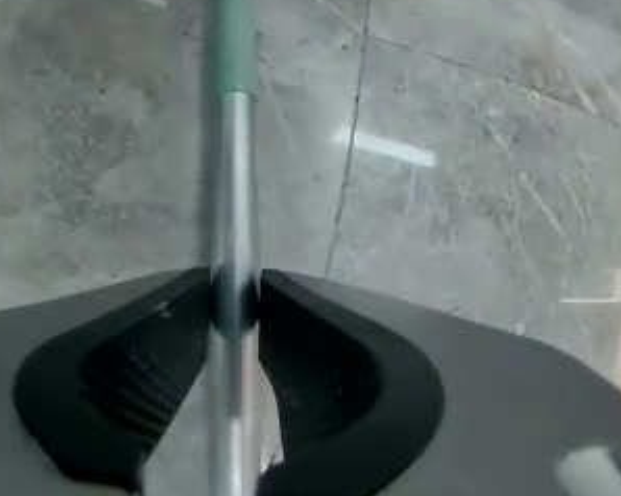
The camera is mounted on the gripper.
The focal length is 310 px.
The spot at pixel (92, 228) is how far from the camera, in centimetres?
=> It's 12.5 centimetres away.
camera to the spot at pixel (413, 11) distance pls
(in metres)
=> 0.159 metres or so.
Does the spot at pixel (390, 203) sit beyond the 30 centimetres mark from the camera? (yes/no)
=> no
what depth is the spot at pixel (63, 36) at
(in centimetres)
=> 11.8 centimetres or so.
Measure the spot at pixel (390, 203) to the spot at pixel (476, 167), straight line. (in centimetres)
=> It comes to 5.4 centimetres.
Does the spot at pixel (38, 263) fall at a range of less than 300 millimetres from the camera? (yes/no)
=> yes
